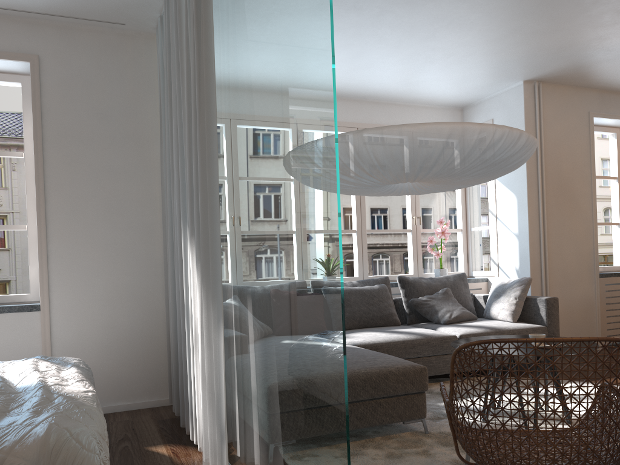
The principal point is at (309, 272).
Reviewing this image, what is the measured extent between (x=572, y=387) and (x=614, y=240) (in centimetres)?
2717

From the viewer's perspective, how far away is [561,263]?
5.54 meters

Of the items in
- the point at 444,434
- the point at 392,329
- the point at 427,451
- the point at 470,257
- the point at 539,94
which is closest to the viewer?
the point at 427,451

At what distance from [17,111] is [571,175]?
200ft

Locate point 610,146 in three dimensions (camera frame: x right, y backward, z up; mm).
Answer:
(14553, -25919, 6097)

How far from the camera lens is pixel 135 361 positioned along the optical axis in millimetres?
3951

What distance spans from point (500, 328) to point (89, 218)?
340 cm

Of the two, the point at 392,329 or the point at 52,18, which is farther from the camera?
the point at 392,329

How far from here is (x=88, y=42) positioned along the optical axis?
3850 mm

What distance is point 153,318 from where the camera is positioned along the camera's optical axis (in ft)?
13.1

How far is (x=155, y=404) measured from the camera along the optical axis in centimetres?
399

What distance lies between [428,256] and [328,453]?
53286 millimetres

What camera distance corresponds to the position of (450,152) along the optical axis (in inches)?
103

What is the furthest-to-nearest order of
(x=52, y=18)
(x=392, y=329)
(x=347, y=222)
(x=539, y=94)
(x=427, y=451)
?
1. (x=347, y=222)
2. (x=539, y=94)
3. (x=392, y=329)
4. (x=52, y=18)
5. (x=427, y=451)

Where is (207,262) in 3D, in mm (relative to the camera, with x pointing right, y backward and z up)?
(-459, -2394, 46)

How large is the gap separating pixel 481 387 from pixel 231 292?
2476mm

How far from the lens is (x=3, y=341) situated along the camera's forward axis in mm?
3630

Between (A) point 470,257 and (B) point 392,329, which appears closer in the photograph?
(B) point 392,329

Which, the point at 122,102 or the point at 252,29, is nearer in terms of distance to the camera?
the point at 252,29

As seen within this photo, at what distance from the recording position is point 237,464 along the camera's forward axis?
256 centimetres

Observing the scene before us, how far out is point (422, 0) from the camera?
3.67 metres

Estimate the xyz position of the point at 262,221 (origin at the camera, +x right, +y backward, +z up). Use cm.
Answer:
(-18, -204, 20)

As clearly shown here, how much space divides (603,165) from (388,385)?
5084 cm
